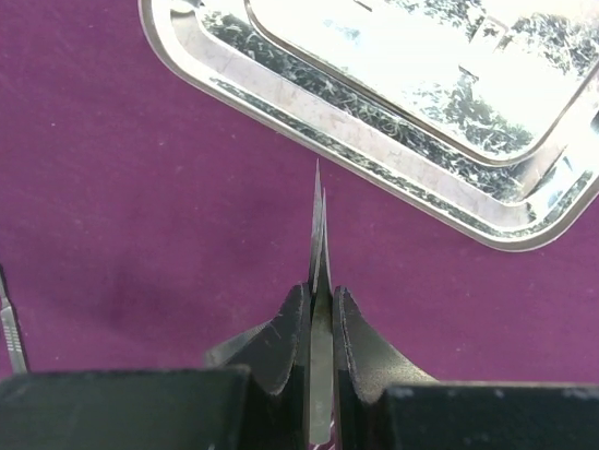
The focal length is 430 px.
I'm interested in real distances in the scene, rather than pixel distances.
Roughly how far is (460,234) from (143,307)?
0.203 m

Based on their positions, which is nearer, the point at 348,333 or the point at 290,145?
the point at 348,333

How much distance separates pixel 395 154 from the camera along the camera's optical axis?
227 mm

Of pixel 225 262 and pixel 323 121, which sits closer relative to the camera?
pixel 323 121

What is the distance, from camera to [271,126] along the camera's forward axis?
22.5 centimetres

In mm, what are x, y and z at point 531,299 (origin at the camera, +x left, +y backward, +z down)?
(-143, -252, 46)

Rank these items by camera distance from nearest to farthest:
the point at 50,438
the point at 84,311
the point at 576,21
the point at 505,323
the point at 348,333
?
the point at 50,438, the point at 348,333, the point at 576,21, the point at 505,323, the point at 84,311

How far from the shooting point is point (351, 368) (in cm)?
7.6

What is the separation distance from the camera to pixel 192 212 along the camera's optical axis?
0.825 ft

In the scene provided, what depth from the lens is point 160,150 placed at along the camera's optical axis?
0.784 ft

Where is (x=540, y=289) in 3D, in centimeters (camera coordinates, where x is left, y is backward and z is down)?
(-14.6, -24.9, 3.9)

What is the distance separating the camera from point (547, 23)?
0.653 feet

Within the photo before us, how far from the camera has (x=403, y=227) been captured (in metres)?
0.243

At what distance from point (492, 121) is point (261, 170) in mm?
124

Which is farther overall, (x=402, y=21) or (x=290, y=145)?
(x=290, y=145)

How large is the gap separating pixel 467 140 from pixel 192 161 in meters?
0.148

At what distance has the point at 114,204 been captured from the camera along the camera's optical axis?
0.835 feet

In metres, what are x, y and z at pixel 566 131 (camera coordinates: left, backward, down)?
(-0.139, -0.215, -0.049)

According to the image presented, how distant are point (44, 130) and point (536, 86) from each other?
25.9 centimetres

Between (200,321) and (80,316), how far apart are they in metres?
0.080

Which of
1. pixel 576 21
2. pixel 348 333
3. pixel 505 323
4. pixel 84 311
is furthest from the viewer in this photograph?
pixel 84 311

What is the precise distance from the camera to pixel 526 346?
0.870ft
